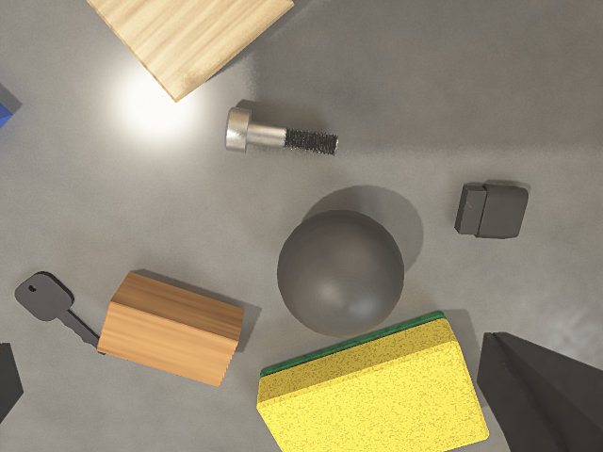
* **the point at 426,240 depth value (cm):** 24.1
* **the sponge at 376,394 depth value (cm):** 24.3
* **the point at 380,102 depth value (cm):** 21.3
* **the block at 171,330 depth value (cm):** 22.7
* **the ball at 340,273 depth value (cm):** 18.7
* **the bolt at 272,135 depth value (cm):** 20.4
